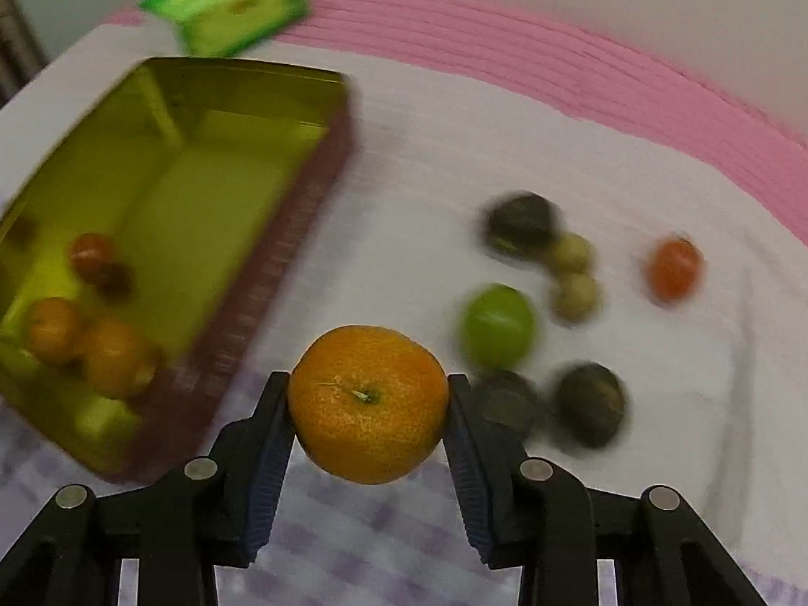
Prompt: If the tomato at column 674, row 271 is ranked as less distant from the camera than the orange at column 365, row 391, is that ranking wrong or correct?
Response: wrong

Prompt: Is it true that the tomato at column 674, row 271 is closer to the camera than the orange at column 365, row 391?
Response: no

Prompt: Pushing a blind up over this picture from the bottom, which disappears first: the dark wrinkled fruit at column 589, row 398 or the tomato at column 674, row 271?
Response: the dark wrinkled fruit

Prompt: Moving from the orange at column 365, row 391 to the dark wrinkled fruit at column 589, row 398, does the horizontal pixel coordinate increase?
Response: yes

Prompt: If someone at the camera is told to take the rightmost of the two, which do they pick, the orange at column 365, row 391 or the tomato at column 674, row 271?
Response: the tomato

